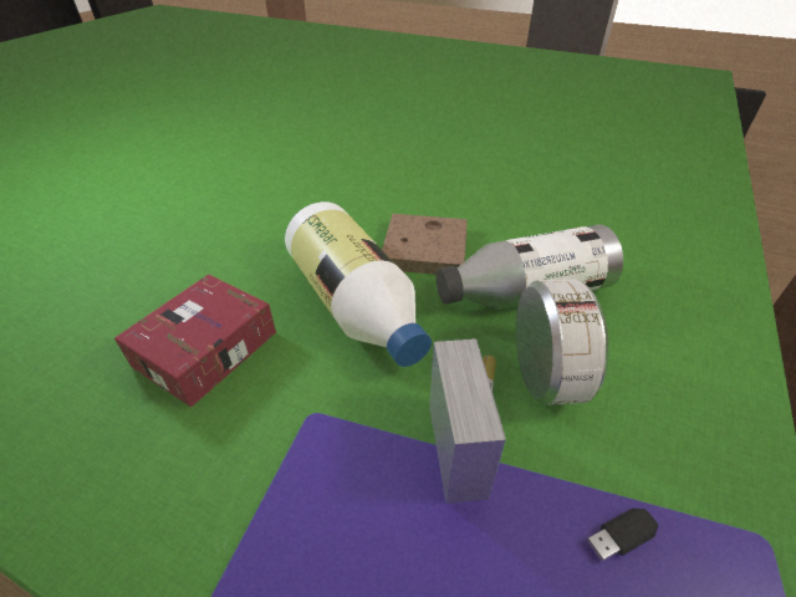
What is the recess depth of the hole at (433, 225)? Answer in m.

0.005 m

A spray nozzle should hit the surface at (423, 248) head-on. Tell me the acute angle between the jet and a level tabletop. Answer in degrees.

90 degrees

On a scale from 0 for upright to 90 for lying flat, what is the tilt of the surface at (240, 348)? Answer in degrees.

0 degrees

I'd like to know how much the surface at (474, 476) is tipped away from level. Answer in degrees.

90 degrees

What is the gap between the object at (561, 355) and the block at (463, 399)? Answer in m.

0.045 m

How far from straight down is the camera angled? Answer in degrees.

48 degrees

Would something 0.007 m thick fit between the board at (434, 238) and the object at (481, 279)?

Yes

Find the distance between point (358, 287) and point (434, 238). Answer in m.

0.151 m

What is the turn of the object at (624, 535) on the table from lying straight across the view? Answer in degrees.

25 degrees

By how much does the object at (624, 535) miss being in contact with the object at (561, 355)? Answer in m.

0.065 m

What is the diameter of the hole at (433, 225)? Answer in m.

0.018 m

